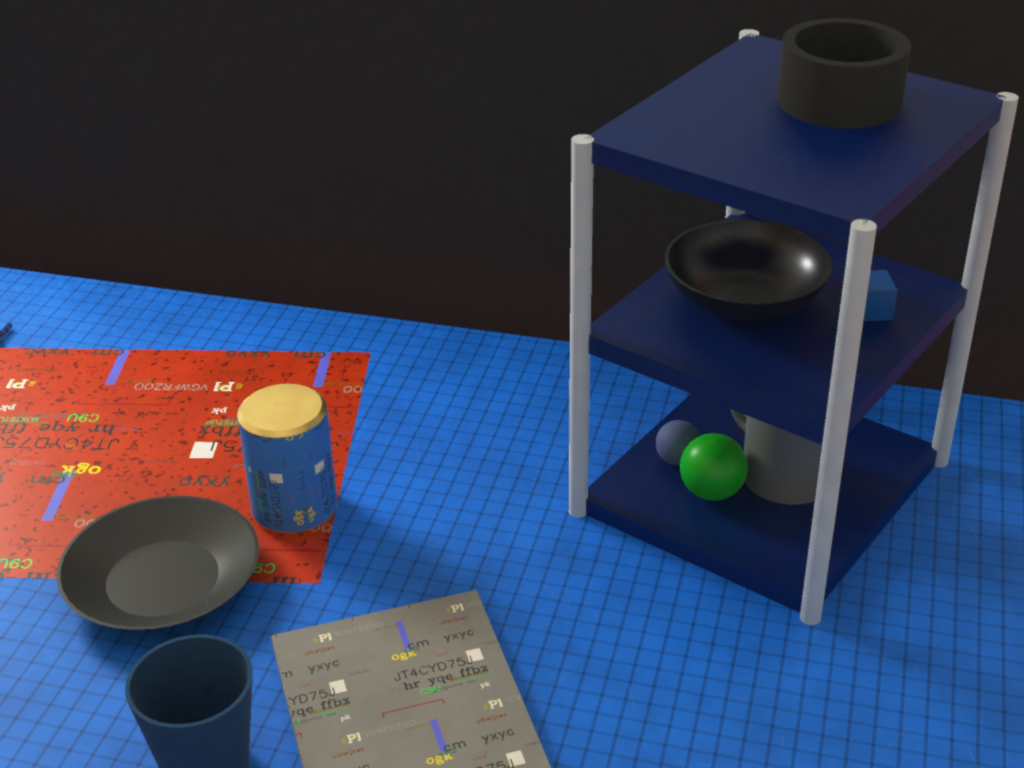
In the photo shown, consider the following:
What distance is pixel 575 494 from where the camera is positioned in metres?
1.267

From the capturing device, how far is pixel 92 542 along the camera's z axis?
123.8 cm

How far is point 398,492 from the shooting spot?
4.308 feet

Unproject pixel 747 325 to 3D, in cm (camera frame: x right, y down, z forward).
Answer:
(18.7, -4.7, 118.6)

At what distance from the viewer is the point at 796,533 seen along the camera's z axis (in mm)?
1234

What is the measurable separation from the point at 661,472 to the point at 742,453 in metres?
0.084

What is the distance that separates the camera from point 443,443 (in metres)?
1.370

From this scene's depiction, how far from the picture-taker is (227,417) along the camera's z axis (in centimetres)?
140.8

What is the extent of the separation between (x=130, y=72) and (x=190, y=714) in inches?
30.78

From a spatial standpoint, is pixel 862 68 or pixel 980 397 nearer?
pixel 862 68

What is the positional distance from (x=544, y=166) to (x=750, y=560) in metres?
0.504

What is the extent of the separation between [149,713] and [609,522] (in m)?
0.423

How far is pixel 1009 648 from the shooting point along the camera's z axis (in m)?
1.146

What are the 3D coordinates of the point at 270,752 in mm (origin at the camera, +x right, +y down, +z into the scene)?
(-174, 266, 1074)

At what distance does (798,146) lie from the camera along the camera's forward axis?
1.070 m

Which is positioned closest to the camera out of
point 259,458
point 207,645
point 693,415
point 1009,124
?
point 207,645

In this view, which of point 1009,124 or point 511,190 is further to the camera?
point 511,190
